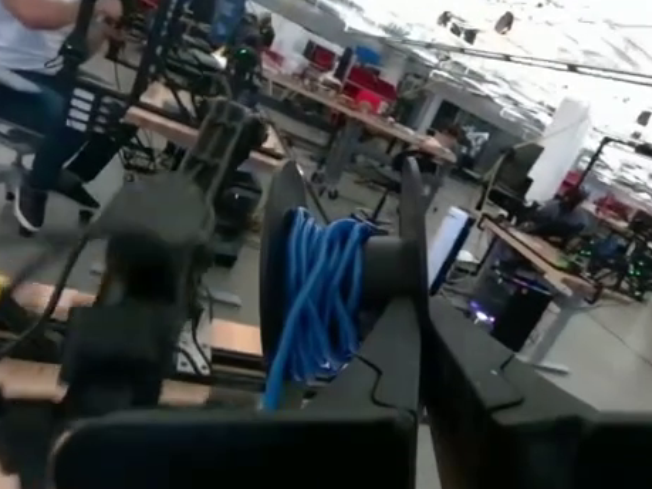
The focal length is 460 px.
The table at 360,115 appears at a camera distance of 4.41 m.
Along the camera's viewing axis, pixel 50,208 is 2.55 m out.
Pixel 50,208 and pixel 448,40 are 4.24 m apart.
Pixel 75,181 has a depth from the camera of 2.42 m.
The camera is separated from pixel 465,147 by 4.93 m.
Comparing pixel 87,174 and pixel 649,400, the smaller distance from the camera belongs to pixel 87,174.
